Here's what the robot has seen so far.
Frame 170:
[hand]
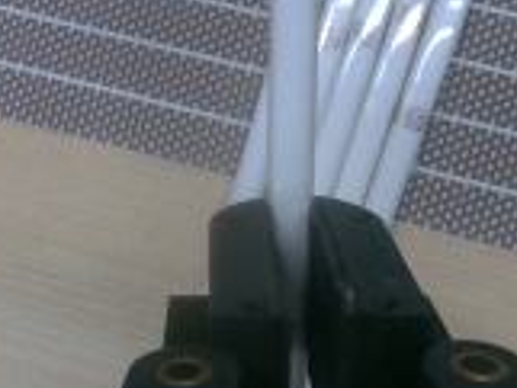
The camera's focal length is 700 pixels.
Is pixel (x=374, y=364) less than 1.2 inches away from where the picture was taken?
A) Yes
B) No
B
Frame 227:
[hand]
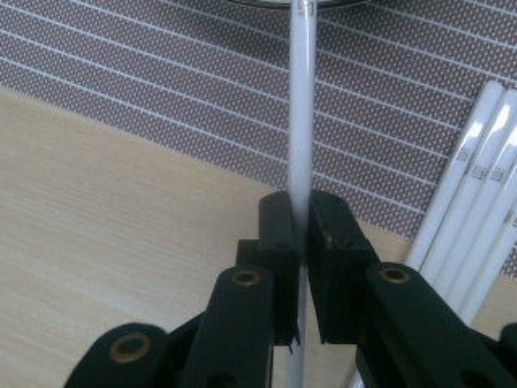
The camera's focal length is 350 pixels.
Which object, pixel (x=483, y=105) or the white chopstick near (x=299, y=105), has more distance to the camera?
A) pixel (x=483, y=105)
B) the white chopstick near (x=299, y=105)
A
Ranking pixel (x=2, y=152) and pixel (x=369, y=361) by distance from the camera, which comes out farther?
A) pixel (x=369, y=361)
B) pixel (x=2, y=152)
B
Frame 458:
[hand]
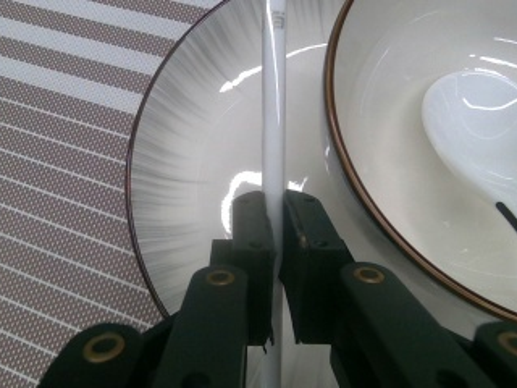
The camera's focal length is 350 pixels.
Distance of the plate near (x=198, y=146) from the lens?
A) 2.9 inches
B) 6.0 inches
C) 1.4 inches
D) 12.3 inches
B
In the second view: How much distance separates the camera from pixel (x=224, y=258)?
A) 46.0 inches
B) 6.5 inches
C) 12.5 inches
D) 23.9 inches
B
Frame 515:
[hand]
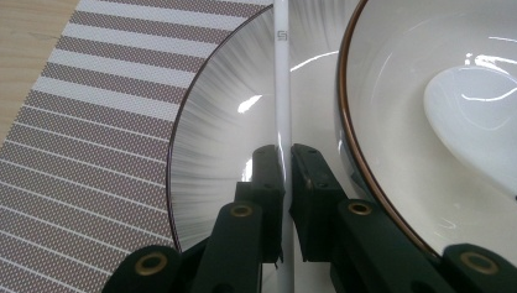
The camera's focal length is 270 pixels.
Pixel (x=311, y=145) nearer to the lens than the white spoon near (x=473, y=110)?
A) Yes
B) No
B
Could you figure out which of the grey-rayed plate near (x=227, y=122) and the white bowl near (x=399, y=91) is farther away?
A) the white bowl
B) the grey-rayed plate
B
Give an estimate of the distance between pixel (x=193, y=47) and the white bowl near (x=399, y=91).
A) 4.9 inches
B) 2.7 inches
A
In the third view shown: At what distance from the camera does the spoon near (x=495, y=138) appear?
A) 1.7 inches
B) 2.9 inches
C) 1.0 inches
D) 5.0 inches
D
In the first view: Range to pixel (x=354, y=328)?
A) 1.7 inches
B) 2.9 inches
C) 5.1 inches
B
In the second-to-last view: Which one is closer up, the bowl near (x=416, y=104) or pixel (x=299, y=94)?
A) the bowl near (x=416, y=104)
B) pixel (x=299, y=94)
A
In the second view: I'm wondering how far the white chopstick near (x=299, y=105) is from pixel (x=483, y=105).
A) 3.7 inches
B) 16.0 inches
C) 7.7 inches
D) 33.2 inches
A
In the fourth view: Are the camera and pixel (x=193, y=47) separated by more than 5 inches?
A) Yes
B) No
A
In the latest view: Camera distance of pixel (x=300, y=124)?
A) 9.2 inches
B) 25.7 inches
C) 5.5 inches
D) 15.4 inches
C
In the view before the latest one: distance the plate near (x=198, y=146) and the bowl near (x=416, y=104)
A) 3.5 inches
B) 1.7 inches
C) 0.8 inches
A
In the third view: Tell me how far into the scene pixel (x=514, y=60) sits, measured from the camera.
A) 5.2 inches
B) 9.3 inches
A
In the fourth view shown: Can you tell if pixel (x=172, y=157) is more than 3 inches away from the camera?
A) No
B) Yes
B
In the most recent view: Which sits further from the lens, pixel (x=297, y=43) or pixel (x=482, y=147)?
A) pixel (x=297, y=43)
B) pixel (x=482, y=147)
A
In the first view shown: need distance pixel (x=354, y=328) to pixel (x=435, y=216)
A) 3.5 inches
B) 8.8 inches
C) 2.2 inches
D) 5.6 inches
A
